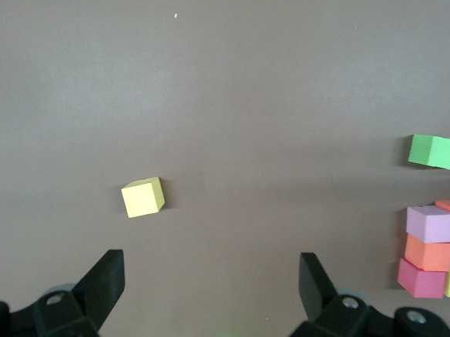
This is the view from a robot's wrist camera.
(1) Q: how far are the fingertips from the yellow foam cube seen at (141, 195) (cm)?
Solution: About 44.2 centimeters.
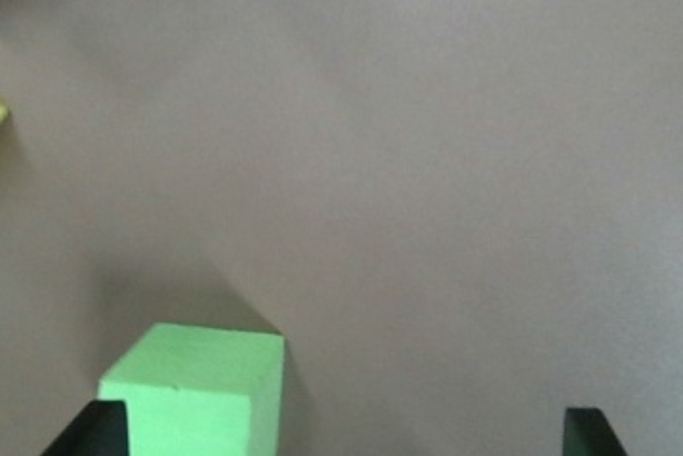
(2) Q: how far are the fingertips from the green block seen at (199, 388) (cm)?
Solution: About 13.4 centimeters.
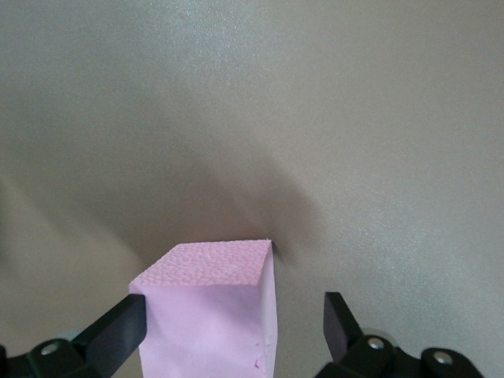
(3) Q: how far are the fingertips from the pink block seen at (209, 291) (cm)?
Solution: About 3.5 centimeters.
